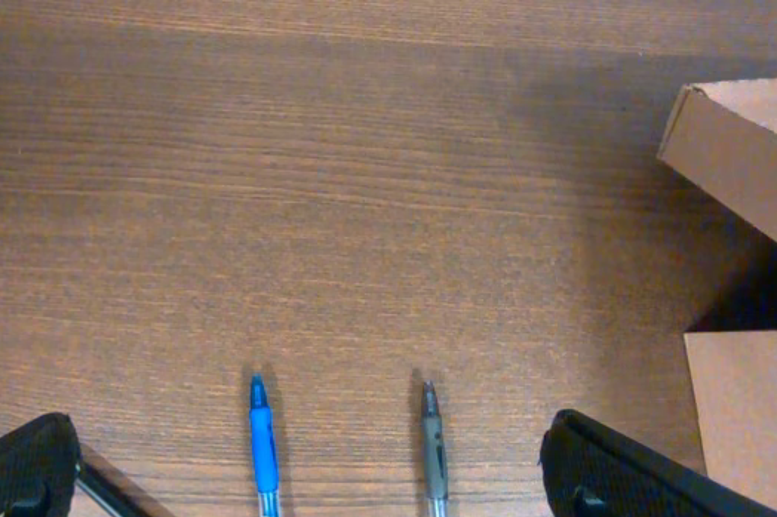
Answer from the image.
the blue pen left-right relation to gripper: Left
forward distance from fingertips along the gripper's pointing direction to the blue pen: 111 mm
